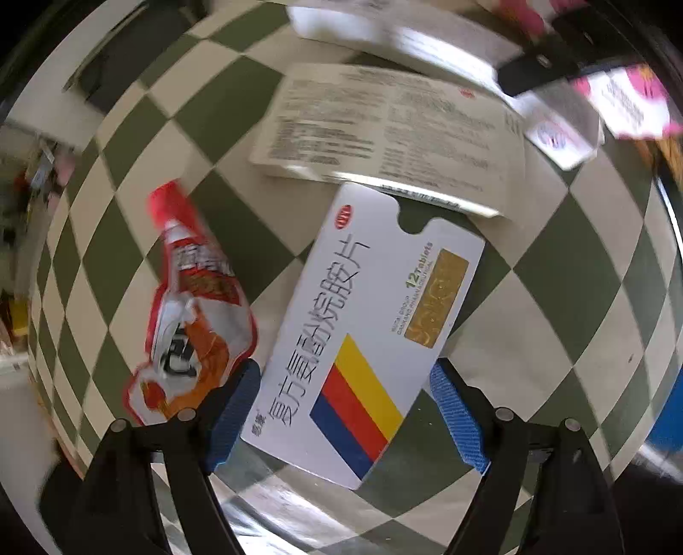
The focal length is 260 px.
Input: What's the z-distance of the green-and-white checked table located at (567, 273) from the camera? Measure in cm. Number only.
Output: 10.2
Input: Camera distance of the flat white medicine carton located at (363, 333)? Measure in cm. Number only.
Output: 10.8
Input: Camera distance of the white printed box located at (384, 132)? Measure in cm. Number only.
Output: 10.4
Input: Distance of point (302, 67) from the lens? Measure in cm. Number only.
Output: 10.4
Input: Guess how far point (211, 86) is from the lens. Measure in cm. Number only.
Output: 12.2
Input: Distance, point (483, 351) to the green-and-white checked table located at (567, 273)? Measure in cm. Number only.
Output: 6.7
